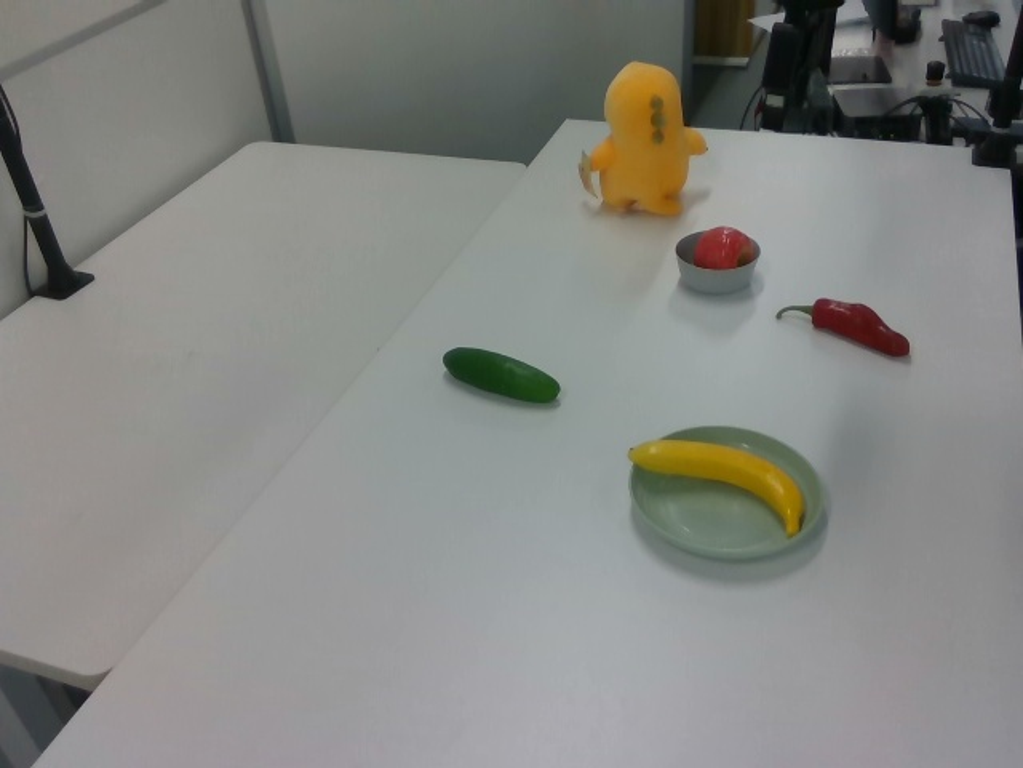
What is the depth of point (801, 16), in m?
0.933
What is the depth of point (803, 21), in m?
0.936
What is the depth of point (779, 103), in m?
0.961
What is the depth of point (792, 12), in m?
0.934
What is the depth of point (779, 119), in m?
0.972
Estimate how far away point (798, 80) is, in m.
1.039
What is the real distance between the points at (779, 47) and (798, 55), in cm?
4.7
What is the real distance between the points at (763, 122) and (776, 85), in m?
0.051
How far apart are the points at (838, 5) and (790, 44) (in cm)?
7.0
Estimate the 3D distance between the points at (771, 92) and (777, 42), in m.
0.047
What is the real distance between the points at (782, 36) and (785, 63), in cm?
2.5
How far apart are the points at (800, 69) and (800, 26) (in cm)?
4.0
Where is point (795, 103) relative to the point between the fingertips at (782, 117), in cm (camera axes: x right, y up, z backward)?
2.2, 2.4, -3.0
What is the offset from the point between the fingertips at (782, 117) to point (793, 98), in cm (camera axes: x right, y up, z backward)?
2.0, 2.8, -2.8
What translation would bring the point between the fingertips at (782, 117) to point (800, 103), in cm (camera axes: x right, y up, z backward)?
2.7, 2.3, -2.7
